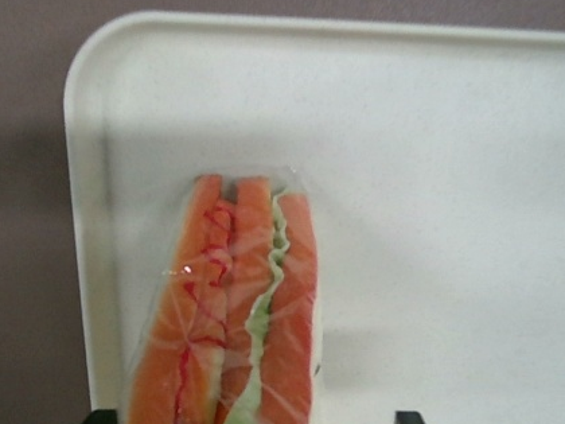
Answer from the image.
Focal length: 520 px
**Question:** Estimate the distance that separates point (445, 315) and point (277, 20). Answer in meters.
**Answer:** I get 0.14m.

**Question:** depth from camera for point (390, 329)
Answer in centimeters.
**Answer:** Roughly 23cm.

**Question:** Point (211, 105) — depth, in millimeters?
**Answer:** Close to 204mm.

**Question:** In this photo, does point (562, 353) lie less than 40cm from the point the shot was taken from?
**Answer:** yes

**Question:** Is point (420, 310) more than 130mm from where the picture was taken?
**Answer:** yes

